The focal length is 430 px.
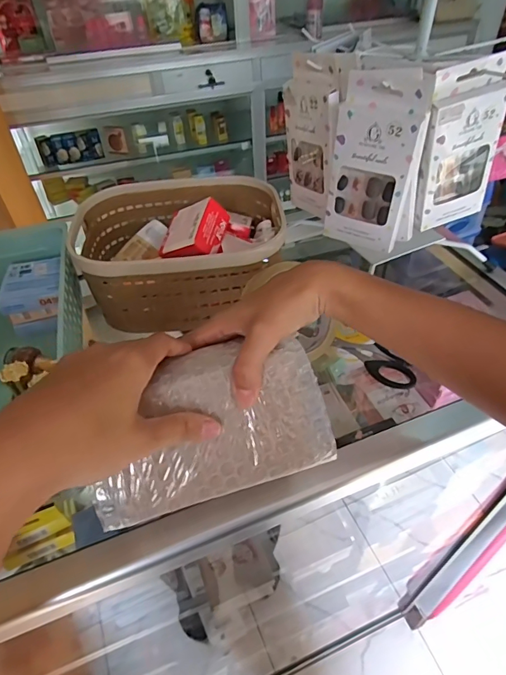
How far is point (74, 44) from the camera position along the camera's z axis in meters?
1.61

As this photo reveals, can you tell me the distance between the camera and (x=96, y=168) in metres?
1.70

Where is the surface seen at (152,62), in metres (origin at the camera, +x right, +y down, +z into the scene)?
(-0.360, -0.987, 1.546)

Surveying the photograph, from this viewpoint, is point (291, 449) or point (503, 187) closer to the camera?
point (291, 449)

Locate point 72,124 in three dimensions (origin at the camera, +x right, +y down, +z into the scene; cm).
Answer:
(-68.5, -80.5, 163.0)

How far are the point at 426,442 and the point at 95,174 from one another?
1.65m

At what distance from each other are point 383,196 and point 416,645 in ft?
3.98

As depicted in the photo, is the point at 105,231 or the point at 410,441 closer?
the point at 105,231

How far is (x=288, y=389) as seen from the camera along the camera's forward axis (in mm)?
291

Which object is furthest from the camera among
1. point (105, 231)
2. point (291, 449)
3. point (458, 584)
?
point (458, 584)

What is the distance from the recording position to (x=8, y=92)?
4.709 ft

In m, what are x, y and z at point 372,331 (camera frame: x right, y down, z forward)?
(0.086, -0.004, 0.309)

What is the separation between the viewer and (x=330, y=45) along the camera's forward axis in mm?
416

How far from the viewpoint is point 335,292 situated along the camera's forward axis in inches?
11.86

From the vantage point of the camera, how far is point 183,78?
151.5cm

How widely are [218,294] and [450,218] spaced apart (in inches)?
9.60

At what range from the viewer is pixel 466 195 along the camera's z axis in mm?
418

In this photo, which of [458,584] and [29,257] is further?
[458,584]

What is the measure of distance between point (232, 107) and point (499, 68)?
1750 mm

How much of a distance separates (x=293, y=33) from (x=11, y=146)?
126.5 centimetres

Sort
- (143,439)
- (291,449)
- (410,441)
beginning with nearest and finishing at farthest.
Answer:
(143,439), (291,449), (410,441)

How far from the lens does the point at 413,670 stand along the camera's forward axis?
1.08 m

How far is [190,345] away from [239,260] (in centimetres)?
12.2
